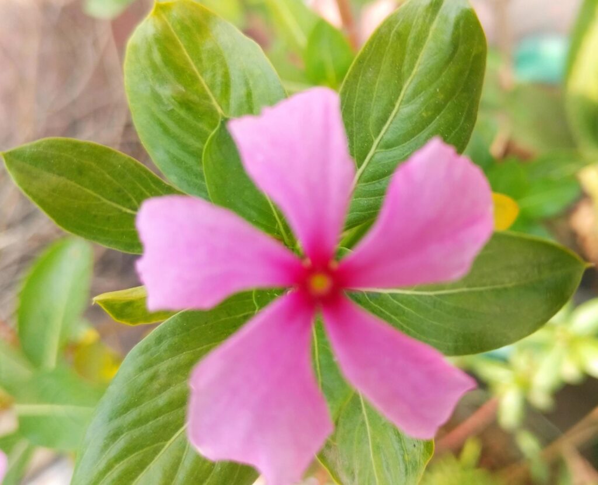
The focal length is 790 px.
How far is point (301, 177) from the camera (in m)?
0.093
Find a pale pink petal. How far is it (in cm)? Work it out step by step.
Position in the image: (301, 165)
Edges: (283, 101), (329, 260)
Span in the image = √((329 − 283)² + (260 − 101)²) = 166 px
Physical span ≈ 1.9 cm
Distance from the camera = focal length × physical span / span in the image = 790 × 1.9 / 166 = 9.0 cm
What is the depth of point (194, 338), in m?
0.116
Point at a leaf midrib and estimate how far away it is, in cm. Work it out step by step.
Position in the image: (465, 289)
Edges: (362, 291), (574, 272)
Span in the image = √((574 − 362)² + (291 − 272)²) = 213 px
Physical span ≈ 3.1 cm
Distance from the camera = focal length × physical span / span in the image = 790 × 3.1 / 213 = 11.5 cm
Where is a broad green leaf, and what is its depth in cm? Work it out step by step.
Position in the image: (486, 297)
Edges: (393, 324), (584, 267)
Span in the image = √((584 − 393)² + (324 − 267)²) = 199 px
Physical span ≈ 2.8 cm
Distance from the camera = focal length × physical span / span in the image = 790 × 2.8 / 199 = 11.1 cm
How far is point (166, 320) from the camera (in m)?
0.115
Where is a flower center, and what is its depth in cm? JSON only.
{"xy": [319, 281], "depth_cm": 10.0}
